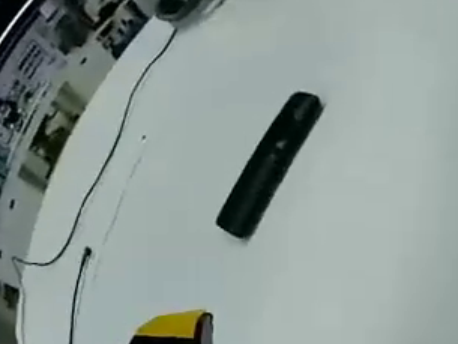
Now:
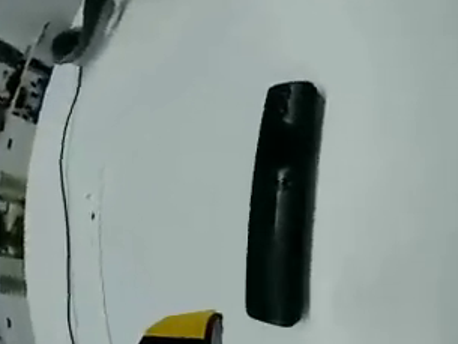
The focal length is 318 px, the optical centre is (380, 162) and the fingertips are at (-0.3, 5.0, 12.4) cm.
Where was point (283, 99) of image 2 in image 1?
[298, 103]
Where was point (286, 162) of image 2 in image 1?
[285, 138]
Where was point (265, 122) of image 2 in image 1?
[282, 113]
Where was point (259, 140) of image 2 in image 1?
[271, 124]
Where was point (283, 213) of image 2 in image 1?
[266, 173]
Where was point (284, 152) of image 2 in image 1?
[286, 133]
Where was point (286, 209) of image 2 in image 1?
[269, 171]
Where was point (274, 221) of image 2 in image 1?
[256, 177]
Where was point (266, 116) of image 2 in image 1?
[283, 111]
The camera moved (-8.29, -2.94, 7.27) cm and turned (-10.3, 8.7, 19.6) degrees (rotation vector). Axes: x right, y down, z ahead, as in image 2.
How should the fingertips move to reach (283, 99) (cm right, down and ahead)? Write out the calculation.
Same point in image 1: (298, 103)
Lens distortion: small
Without the rotation = (298, 103) rotated by (10.3, -8.7, -19.6) degrees = (212, 81)
Disparity in x = 212 - 283 = -71 px
Pixels from centre = 212 - 380 = -168 px
Depth = (focal length × move right - pixels from centre × move ahead) / disparity = (318 × (-8.29) - (-168) × 7.27) / (-71) = (-2636.22 - (-1221.36)) / (-71) = -1414.86 / (-71) = 19.9 cm
Right of the camera ≈ -6.4 cm
Down from the camera ≈ -4.1 cm
Offset = (right, down, depth) - fingertips = (-6.4, -4.1, 19.9) - (-0.3, 5.0, 12.4) = (-6.1, -9.1, 7.5) cm
Between the fingers? no
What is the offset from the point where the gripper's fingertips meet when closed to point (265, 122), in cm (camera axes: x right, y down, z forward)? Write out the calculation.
Same point in image 1: (282, 113)
Lens distortion: small
Without the rotation = (282, 113) rotated by (10.3, -8.7, -19.6) degrees = (200, 97)
Disparity in x = 200 - 265 = -65 px
Pixels from centre = 200 - 380 = -180 px
Depth = (focal length × move right - pixels from centre × move ahead) / disparity = (318 × (-8.29) - (-180) × 7.27) / (-65) = (-2636.22 - (-1308.6)) / (-65) = -1327.62 / (-65) = 20.4 cm
Right of the camera ≈ -7.9 cm
Down from the camera ≈ -2.7 cm
Offset = (right, down, depth) - fingertips = (-7.9, -2.7, 20.4) - (-0.3, 5.0, 12.4) = (-7.6, -7.7, 8.0) cm
Between the fingers? no
